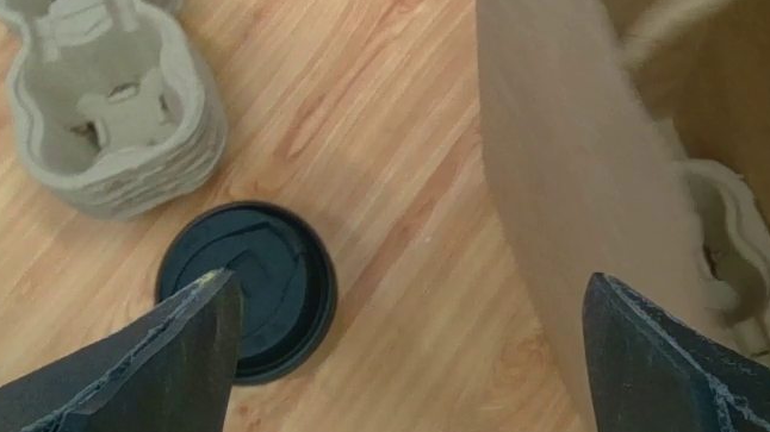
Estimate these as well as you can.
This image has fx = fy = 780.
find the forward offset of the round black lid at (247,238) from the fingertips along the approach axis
The round black lid at (247,238) is 14.0 centimetres ahead.

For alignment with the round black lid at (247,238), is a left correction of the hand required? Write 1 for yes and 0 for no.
1

